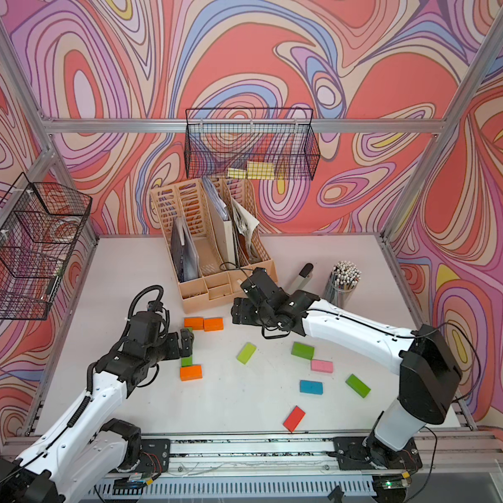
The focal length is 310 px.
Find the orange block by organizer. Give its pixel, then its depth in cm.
(196, 323), 96.3 cm
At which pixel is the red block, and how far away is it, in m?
(295, 416), 0.803 m
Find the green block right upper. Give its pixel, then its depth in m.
(299, 349), 0.905 m
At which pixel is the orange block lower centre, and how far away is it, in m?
(192, 373), 0.890 m
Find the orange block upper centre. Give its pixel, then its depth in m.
(213, 324), 0.968 m
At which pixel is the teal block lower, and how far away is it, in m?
(315, 388), 0.851 m
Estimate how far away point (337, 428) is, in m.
0.789
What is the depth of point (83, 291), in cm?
107.5
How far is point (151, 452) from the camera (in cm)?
74.6
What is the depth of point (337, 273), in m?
0.876
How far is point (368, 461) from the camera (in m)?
0.735
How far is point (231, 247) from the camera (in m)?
0.932
